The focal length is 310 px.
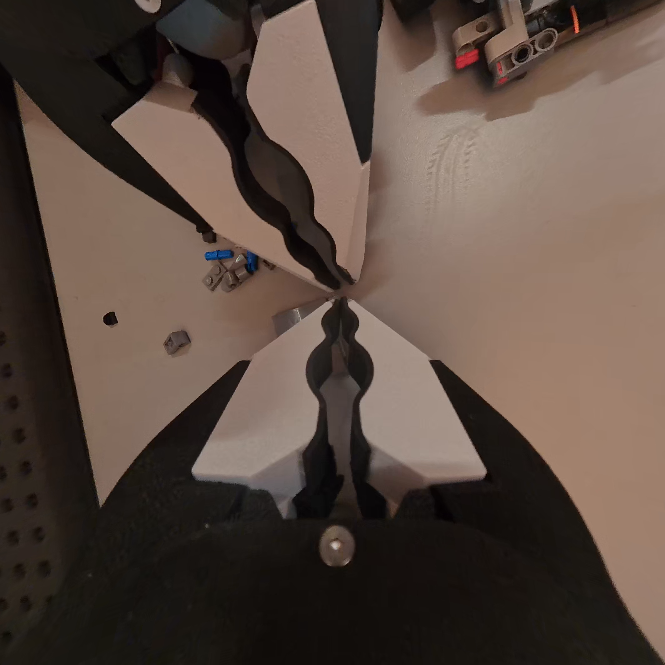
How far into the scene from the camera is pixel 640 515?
12.6 cm

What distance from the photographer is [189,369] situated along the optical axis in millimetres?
193

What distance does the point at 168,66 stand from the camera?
9.2 centimetres

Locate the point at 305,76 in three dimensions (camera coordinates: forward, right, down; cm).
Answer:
(8.2, -0.7, -6.8)

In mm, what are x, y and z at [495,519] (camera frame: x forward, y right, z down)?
(56, 30, 34)

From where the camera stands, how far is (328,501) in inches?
6.58

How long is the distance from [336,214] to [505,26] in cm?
10.6

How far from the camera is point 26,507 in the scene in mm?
207

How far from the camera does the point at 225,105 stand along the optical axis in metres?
0.100

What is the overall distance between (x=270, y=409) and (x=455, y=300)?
4.24 inches

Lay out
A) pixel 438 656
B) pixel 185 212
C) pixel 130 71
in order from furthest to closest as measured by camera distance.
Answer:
pixel 185 212 → pixel 130 71 → pixel 438 656

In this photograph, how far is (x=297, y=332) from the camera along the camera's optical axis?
4.26 inches

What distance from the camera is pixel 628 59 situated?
4.92 inches

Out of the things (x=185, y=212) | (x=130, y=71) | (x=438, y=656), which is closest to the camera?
(x=438, y=656)

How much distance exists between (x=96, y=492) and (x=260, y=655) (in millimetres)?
242

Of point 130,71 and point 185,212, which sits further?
point 185,212

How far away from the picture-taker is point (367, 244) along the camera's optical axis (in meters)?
0.159

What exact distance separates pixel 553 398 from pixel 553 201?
8.8 centimetres

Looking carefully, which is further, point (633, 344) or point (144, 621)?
point (633, 344)

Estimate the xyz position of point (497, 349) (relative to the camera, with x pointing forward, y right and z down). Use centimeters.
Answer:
(14.2, 7.7, 0.8)

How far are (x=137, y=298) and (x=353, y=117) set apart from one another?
17.9 cm

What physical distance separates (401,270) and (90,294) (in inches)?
8.16
